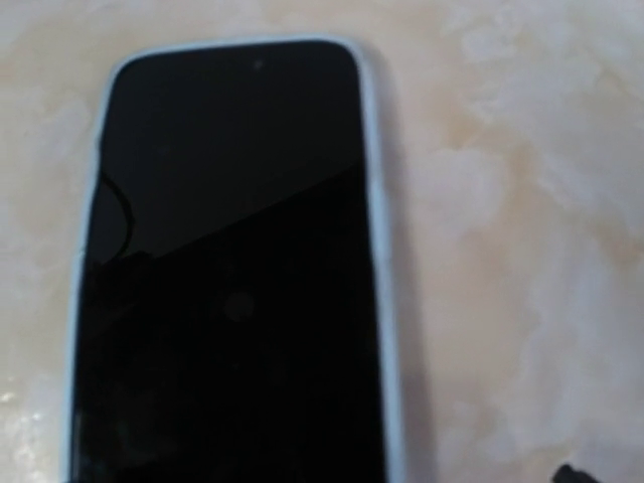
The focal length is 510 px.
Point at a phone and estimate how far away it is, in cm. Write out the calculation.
Position in the image: (235, 331)
Edge pixels: (78, 260), (388, 260)
Span in pixels = 388 - 78 = 310 px
True span ≈ 7.4 cm
Distance from the camera = focal length × true span / span in pixels = 510 × 7.4 / 310 = 12.2 cm
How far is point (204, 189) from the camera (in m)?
0.123
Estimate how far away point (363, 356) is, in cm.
10.8
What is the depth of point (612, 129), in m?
0.137
